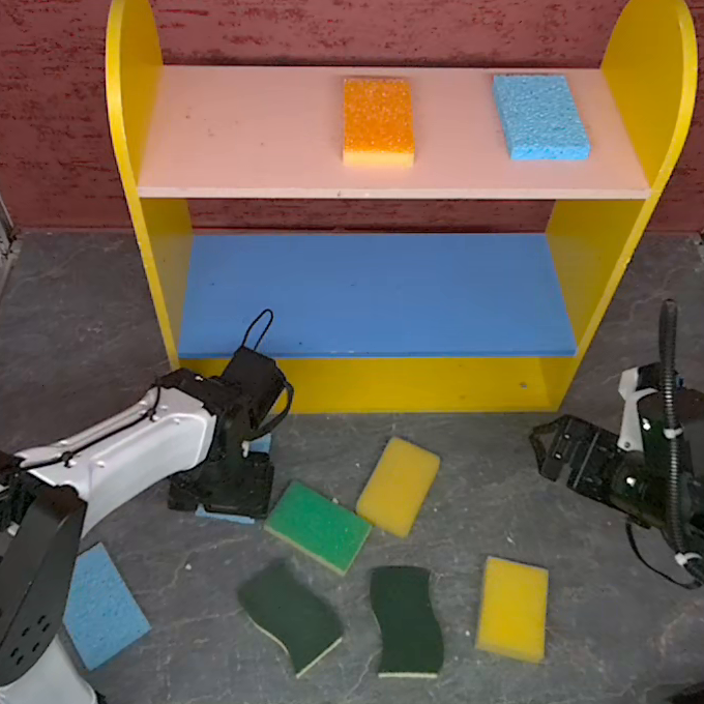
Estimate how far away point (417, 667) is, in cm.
81.4
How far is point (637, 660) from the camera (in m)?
0.829
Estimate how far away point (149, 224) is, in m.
0.744
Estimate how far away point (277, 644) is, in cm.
82.7
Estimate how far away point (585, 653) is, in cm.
83.4
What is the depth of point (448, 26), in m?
0.970
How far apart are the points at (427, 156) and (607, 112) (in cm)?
21.3
